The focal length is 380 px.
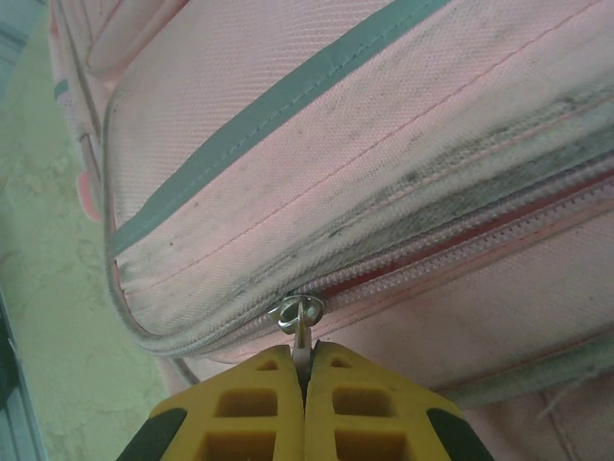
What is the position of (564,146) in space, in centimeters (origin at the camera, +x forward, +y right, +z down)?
(8.1, 5.6, -1.8)

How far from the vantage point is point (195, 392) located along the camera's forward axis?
0.07 m

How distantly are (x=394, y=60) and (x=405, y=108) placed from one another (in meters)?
0.01

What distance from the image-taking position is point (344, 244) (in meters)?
0.10

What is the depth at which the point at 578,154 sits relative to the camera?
8.1 centimetres

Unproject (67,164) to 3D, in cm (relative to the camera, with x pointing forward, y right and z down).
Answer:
(36.5, -23.1, -6.2)

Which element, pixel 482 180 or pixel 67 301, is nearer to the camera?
pixel 482 180

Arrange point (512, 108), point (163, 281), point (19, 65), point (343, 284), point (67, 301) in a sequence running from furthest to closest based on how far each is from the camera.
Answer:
point (19, 65), point (67, 301), point (163, 281), point (343, 284), point (512, 108)

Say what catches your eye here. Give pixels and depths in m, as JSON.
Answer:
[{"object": "pink student bag", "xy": [384, 144], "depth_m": 0.100}]

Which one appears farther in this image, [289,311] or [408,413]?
[289,311]

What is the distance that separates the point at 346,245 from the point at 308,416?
49mm

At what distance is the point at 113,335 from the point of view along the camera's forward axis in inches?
11.04

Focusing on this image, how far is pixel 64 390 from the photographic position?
12.02 inches

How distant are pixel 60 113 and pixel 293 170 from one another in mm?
387

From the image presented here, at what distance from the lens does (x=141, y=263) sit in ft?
0.48

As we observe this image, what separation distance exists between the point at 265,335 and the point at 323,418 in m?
0.06

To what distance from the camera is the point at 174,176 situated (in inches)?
5.75

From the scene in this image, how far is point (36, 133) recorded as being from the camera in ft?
1.37
